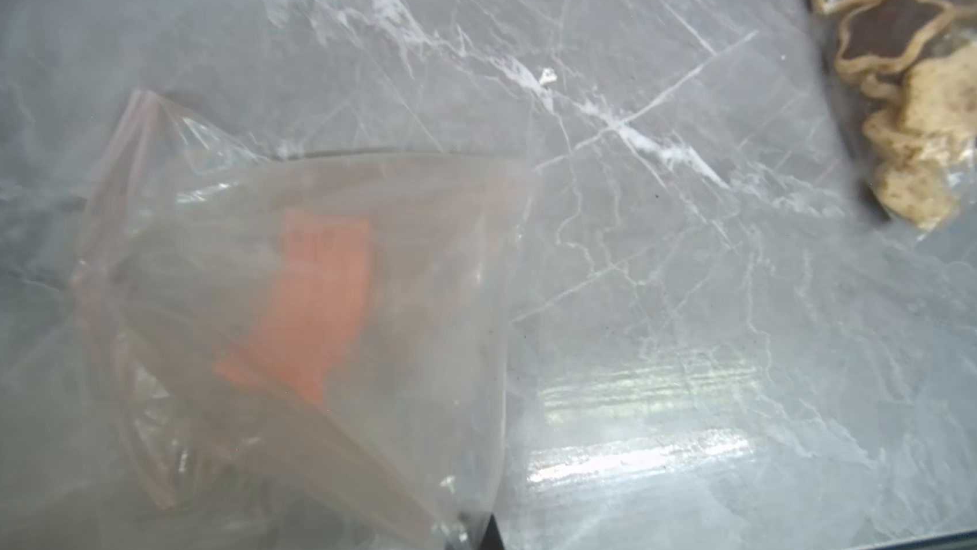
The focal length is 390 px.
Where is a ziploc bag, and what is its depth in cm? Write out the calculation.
Position in the image: (290, 295)
Endpoints: (72, 284), (504, 360)
Span in the image = √((504 − 72)² + (360 − 284)²) = 439 px
True span ≈ 16.6 cm
Distance from the camera = focal length × true span ÷ span in the image = 390 × 16.6 ÷ 439 = 14.7 cm
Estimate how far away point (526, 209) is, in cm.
15.4
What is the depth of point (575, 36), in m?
0.157
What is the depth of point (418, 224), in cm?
15.1
